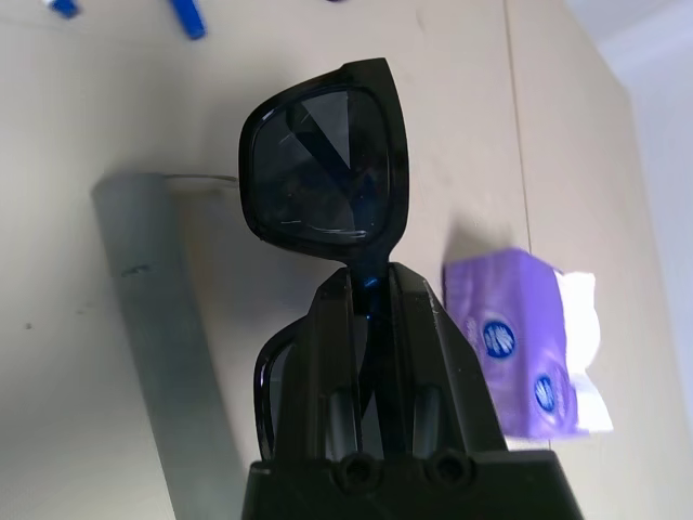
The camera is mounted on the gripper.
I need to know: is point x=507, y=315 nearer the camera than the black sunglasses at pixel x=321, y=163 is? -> nope
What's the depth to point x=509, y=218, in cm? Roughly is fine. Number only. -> 41
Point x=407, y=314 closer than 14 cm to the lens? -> yep
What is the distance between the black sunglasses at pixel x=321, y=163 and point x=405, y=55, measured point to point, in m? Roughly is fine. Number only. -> 0.25
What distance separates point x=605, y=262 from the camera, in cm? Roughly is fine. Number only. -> 59
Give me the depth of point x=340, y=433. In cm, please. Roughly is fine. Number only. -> 8
